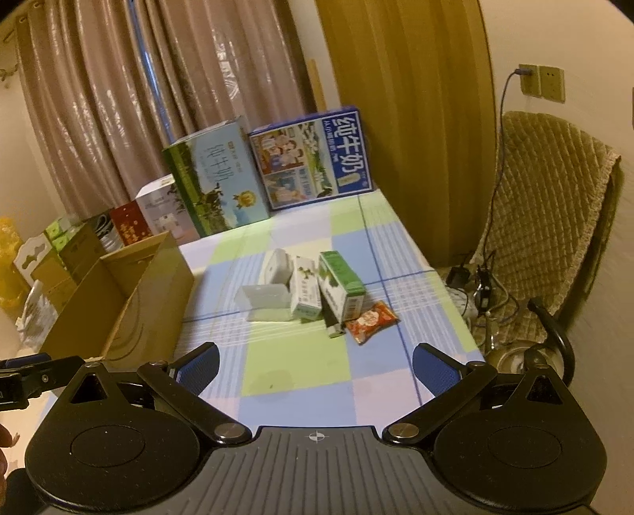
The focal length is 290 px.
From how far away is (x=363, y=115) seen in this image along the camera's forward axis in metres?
0.721

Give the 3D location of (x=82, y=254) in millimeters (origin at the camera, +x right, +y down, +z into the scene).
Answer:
(-1162, -96, 1134)

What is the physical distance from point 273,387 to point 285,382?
0.016m

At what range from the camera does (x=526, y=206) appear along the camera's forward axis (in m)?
0.641

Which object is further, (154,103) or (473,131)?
(154,103)

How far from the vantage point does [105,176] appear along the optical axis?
1400 mm

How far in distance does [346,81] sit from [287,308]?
0.609 m

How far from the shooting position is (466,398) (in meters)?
0.066

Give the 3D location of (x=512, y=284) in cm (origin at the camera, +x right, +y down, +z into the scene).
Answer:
(60.2, 3.1, 77.1)

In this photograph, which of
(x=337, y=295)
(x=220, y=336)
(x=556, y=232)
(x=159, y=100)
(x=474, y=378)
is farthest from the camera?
(x=159, y=100)

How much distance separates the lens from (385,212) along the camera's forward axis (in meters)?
0.650

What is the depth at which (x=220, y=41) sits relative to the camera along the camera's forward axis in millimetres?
1099

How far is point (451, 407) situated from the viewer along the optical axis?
0.209 ft

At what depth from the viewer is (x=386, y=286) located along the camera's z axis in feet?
1.529

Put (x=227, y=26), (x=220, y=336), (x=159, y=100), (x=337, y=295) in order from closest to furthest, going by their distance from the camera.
(x=337, y=295) → (x=220, y=336) → (x=227, y=26) → (x=159, y=100)

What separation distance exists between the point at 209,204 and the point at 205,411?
73.2 cm

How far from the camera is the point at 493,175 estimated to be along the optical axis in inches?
33.31

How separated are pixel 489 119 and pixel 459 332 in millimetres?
769

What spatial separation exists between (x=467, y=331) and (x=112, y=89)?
77.13 inches

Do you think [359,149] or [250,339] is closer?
[250,339]

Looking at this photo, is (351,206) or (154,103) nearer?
(351,206)

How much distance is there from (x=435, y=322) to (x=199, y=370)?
35.1 centimetres

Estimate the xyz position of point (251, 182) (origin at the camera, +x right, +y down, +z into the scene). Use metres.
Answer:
(-0.159, -0.227, 0.698)
